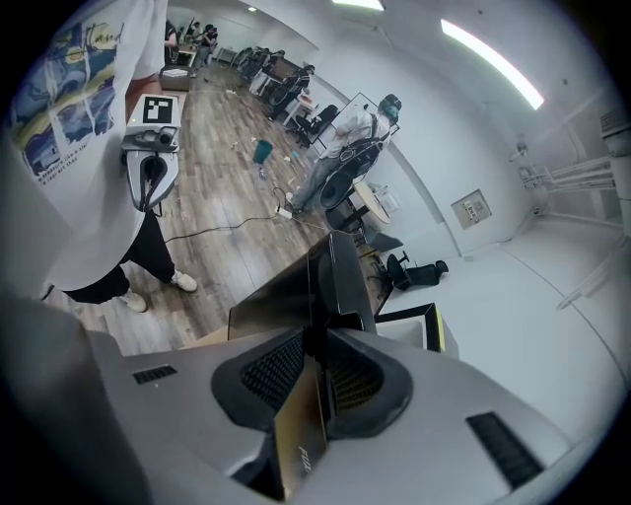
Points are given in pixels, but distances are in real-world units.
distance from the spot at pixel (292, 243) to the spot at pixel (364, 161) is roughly 3.9 feet
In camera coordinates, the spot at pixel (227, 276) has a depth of 3.7 feet.
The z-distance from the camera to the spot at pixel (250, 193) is 5.3 feet.
